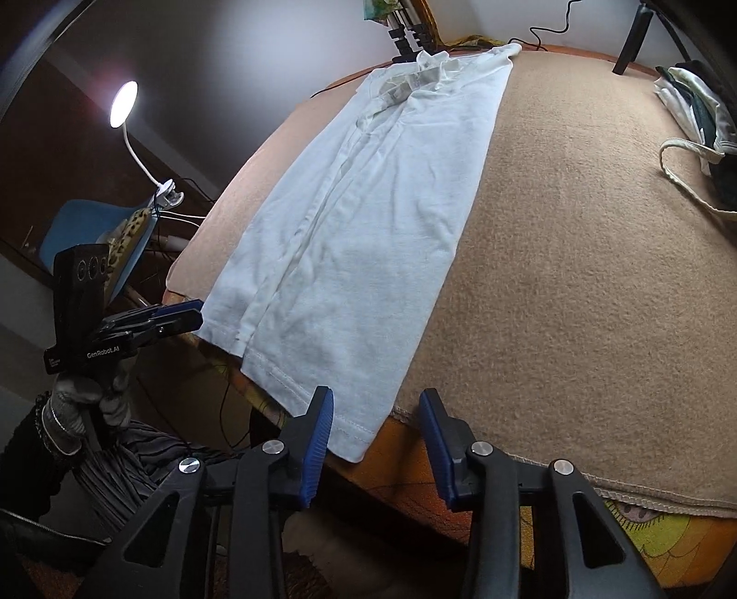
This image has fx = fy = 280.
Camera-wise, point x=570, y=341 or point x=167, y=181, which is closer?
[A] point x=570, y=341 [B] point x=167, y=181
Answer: A
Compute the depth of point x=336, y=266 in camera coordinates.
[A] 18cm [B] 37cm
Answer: A
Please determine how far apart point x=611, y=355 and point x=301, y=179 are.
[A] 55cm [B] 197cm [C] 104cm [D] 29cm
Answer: D
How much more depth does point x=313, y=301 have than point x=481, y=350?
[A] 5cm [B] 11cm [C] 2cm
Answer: A
